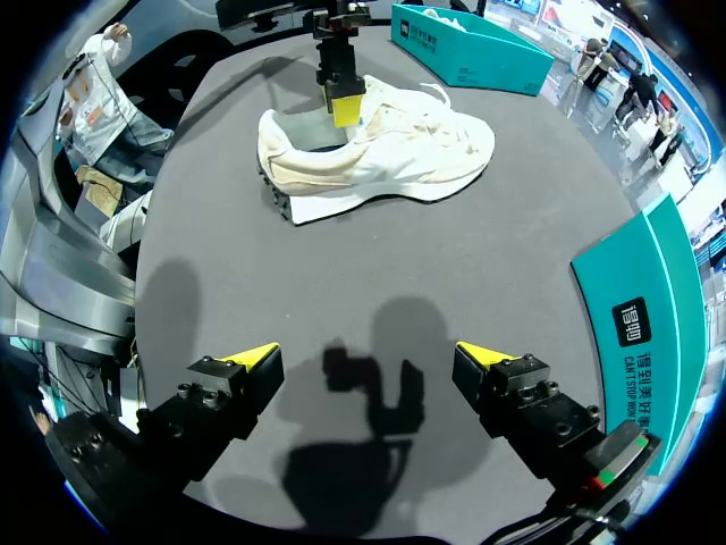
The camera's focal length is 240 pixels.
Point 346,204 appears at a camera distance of 259 millimetres.
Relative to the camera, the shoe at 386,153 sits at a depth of 207 millimetres.
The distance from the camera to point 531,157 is 311 millimetres.
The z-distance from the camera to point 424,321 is 223 millimetres.
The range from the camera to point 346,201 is 256 millimetres.
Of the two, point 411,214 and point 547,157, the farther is point 547,157.
